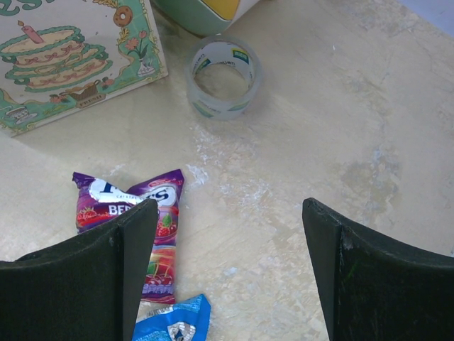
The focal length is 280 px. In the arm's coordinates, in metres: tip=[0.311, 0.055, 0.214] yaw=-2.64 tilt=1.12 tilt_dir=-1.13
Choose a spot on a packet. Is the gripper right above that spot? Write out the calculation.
Packet: at (101, 202)
Going straight down, the gripper lands at: (212, 222)
Gap right in the image ≈ -0.117 m
Gap up in the image ≈ 0.017 m
Image right, in the arm's axes = (cos(yaw), sin(yaw)) = (cos(-2.64), sin(-2.64)) = (-0.877, -0.481)
Image up, in the arm's axes = (-sin(yaw), cos(yaw)) = (0.481, -0.877)
Move = gap right * image right + gap up * image up = -0.117 * (-0.877, -0.481) + 0.017 * (0.481, -0.877) = (0.111, 0.041) m
Target = tip + move = (0.311, 0.055) + (0.111, 0.041) = (0.422, 0.096) m
Length of the move = sqrt(0.111^2 + 0.041^2) = 0.118 m
Lined up (within 0.02 m)? 0.118 >= 0.02, so no
